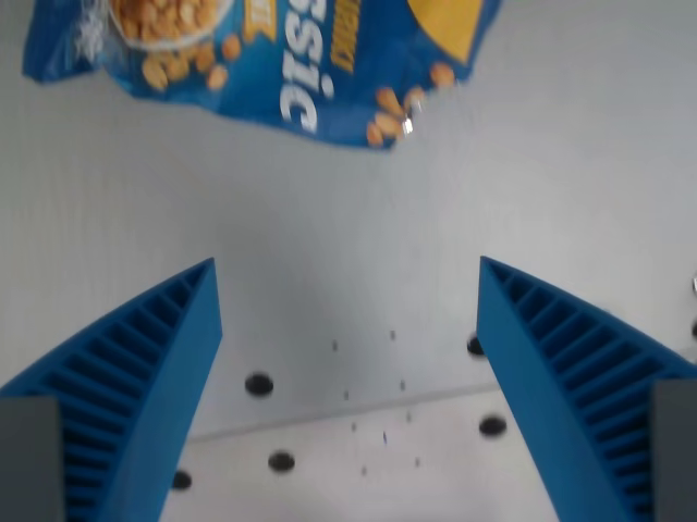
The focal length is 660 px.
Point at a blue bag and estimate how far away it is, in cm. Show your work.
Pixel: (334, 71)
Endpoints: (26, 73), (468, 73)
Size in pixels = 468 - 26 = 442 px
True size ≈ 20.0 cm
Distance from the camera = focal length · true size / size in pixels = 660 · 20.0 / 442 = 29.9 cm
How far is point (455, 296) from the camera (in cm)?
38.8
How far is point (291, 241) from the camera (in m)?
0.372
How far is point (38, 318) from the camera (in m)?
0.389
